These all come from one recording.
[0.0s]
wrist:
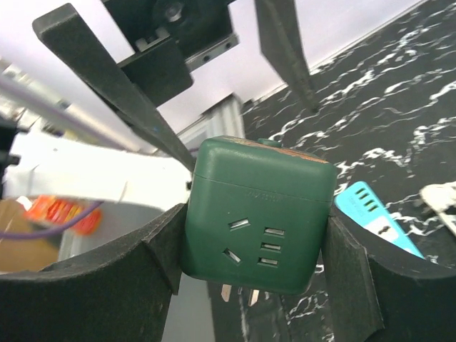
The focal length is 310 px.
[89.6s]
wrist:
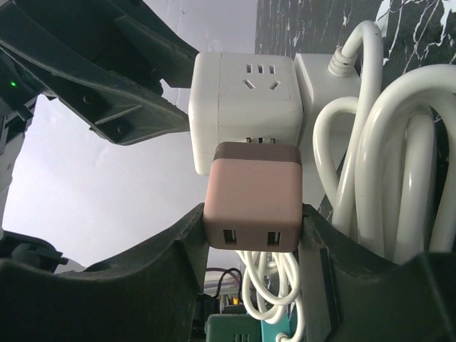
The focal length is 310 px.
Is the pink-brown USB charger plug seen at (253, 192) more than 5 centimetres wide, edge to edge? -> Nope.
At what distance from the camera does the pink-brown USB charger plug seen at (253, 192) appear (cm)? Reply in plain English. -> From where the picture was taken, the pink-brown USB charger plug seen at (253, 192) is about 12.6 centimetres away.
